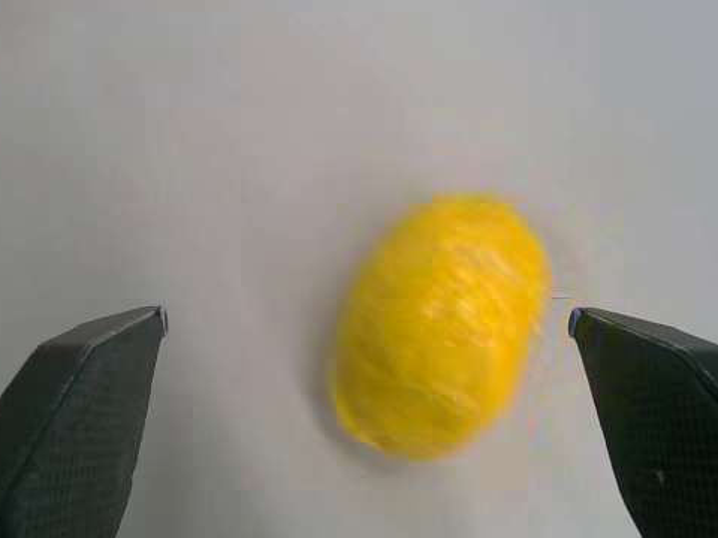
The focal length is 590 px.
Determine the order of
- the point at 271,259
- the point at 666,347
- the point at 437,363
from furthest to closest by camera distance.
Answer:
1. the point at 271,259
2. the point at 437,363
3. the point at 666,347

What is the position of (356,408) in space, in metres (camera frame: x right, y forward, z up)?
(-0.001, 0.151, -0.036)

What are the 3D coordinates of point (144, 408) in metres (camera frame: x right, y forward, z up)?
(-0.034, 0.092, -0.022)

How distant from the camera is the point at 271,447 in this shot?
17.8cm

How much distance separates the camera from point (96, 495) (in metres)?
0.070

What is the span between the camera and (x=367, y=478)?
179 mm

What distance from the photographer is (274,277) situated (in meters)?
0.194

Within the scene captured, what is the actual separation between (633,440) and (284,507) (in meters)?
0.118

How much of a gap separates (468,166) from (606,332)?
11.9cm

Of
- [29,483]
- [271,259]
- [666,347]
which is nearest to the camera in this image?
[29,483]

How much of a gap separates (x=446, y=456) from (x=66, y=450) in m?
0.136

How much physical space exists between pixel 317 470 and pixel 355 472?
11mm

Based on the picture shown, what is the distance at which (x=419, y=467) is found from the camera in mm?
179

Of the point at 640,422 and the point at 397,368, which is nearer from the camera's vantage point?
the point at 640,422

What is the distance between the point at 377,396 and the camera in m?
0.147

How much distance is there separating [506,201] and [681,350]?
0.131 m

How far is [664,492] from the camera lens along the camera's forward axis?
7.6cm

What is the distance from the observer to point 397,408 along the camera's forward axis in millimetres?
145

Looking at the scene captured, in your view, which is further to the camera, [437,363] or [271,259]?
[271,259]

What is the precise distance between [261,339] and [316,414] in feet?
0.096

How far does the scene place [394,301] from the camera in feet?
0.476

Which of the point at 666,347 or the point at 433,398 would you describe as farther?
the point at 433,398

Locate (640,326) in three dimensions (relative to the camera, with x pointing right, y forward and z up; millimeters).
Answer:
(41, 89, -9)
